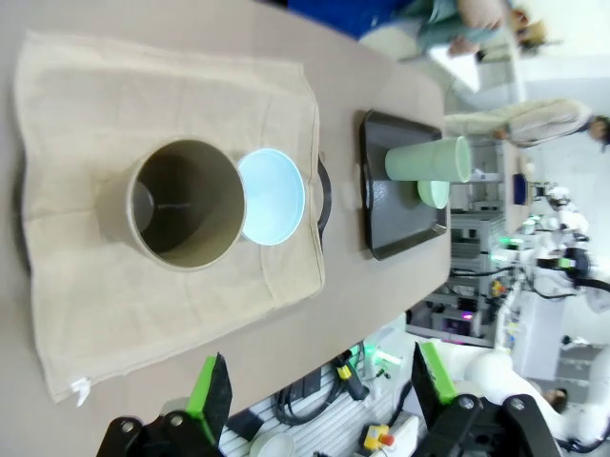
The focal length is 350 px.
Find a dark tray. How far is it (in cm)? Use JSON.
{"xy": [398, 221], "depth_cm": 74.2}
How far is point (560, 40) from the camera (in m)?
3.083
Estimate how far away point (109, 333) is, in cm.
30.9
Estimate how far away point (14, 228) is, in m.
0.245
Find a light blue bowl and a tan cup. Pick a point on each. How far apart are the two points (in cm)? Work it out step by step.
Light blue bowl: pixel (274, 189), depth ≈ 41.1 cm
Tan cup: pixel (174, 207), depth ≈ 32.4 cm
Gap across the image ≈ 9.5 cm
Depth gap = 41.1 - 32.4 = 8.7 cm
Total distance = √(gap across the image² + depth gap²) = √(9.5² + 8.7²) = 12.9 cm
